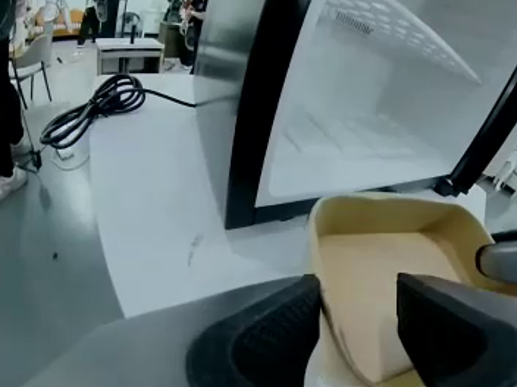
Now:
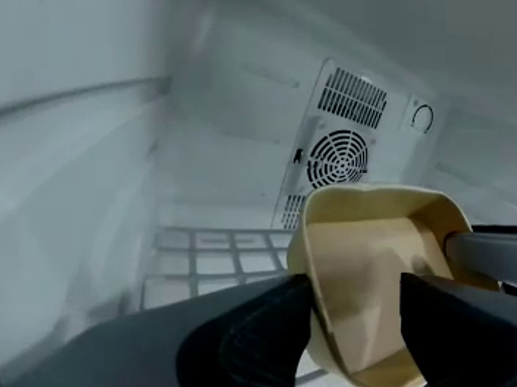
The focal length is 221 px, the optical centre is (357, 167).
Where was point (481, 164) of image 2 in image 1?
[479, 1]
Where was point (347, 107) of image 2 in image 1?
out of view
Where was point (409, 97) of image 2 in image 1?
out of view
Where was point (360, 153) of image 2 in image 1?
out of view
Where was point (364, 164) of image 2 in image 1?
out of view
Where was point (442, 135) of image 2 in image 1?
out of view
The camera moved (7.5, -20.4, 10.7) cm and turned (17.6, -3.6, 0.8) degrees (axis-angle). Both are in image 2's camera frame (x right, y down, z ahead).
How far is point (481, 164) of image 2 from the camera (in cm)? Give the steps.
Match in image 1: (479, 1)
Lens distortion: too large to triangulate
Estimated depth ≈ 29.4 cm
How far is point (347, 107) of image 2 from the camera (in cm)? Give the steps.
Match in image 1: out of view, so can't triangulate
Estimated depth ≈ 24.2 cm
